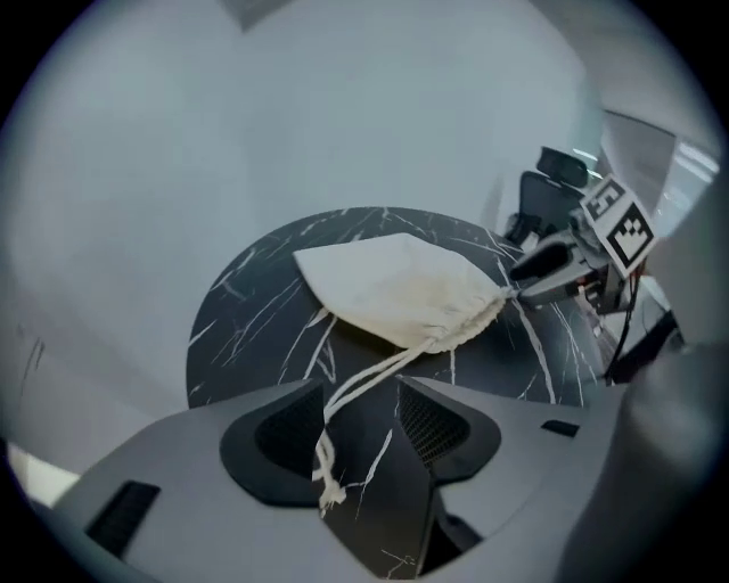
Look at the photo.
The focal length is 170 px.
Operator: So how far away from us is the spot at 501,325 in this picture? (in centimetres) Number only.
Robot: 20.8
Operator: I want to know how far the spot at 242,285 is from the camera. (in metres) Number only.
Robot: 0.262
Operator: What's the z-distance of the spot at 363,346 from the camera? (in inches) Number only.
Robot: 7.5
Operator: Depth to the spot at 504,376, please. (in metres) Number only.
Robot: 0.155
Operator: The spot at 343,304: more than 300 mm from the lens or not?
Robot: no
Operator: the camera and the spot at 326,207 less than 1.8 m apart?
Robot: yes
